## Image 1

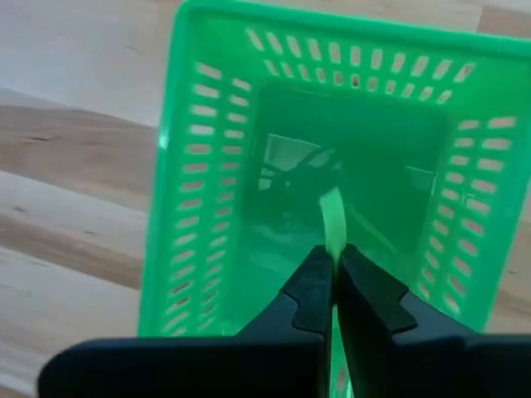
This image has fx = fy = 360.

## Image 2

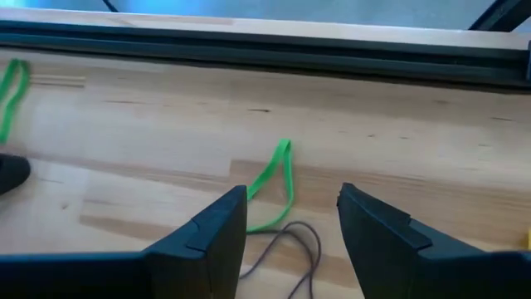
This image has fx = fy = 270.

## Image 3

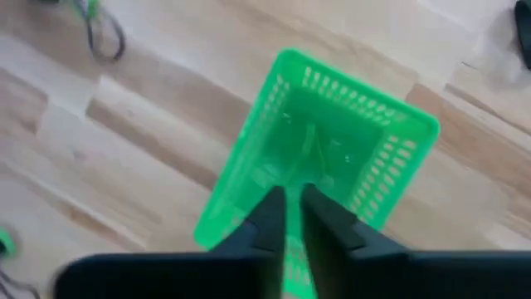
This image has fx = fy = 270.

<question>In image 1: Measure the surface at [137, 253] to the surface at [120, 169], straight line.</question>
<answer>Roughly 4.5 cm.</answer>
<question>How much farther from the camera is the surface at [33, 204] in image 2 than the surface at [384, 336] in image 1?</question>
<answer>16.4 cm.</answer>
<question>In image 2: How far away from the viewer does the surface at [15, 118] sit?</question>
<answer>Roughly 23.9 cm.</answer>
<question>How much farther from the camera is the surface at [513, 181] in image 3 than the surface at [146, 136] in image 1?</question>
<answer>3.2 cm.</answer>
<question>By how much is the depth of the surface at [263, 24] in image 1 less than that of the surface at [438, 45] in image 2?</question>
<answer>6.3 cm.</answer>
